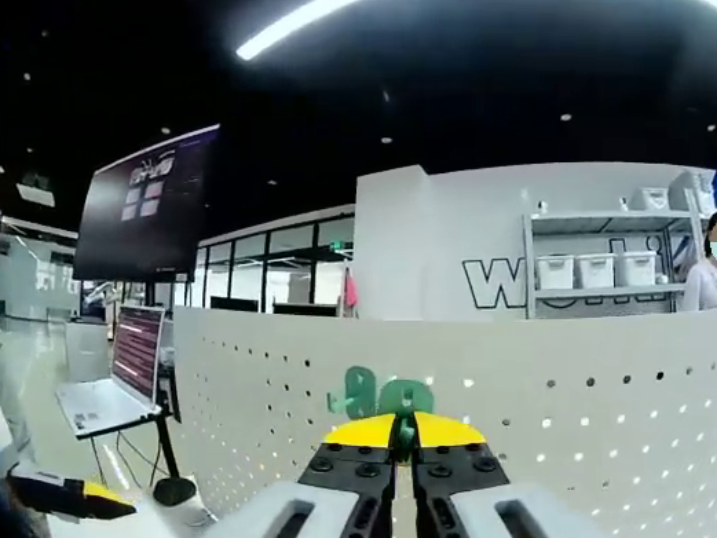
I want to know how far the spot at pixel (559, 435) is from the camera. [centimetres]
12.4 centimetres, roughly.
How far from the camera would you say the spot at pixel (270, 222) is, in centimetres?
Estimated at 458.6 centimetres.
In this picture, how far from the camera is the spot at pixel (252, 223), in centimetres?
I'd estimate 467.1 centimetres.
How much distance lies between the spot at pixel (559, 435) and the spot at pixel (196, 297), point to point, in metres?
I get 6.035 metres.
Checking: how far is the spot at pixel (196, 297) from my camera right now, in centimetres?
511.8 centimetres.
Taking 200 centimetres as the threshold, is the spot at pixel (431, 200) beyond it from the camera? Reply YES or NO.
YES
